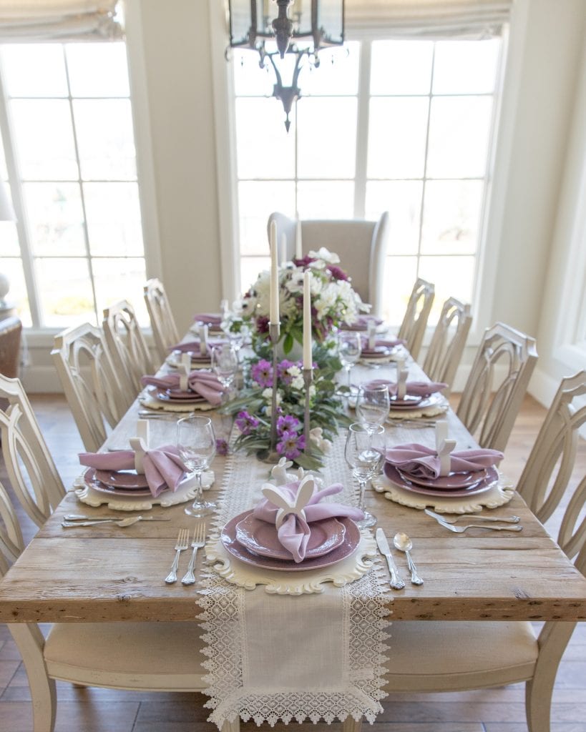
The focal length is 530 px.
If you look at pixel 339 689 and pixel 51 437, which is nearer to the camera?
pixel 339 689

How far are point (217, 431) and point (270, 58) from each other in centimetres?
125

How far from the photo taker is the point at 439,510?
42.4 inches

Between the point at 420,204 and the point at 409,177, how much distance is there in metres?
0.18

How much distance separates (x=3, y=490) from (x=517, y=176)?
3.24 meters

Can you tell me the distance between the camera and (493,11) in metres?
2.96

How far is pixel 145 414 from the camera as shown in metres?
1.54

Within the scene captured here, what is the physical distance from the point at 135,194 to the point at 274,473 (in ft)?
9.34

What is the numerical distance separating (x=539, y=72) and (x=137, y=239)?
262 cm

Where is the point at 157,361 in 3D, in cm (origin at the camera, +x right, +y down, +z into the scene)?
(-90, -3, 353)

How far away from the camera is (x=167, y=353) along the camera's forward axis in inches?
93.0

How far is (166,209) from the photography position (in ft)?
10.9

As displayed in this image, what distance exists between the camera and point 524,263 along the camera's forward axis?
341 centimetres

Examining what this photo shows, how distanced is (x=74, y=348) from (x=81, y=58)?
7.84 ft

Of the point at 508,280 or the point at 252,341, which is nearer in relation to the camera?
the point at 252,341

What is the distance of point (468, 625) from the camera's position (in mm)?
1102

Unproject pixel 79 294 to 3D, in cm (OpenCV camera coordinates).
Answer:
(-145, -48, 359)

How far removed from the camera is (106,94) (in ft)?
10.5

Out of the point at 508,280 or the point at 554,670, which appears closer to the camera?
the point at 554,670

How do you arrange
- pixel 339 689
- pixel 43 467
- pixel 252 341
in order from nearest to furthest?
1. pixel 339 689
2. pixel 43 467
3. pixel 252 341

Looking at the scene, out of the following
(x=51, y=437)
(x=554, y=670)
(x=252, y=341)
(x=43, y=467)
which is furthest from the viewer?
(x=51, y=437)

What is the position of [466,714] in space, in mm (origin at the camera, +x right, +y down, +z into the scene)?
(458, 923, 1408)

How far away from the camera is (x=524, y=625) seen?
1.11 metres
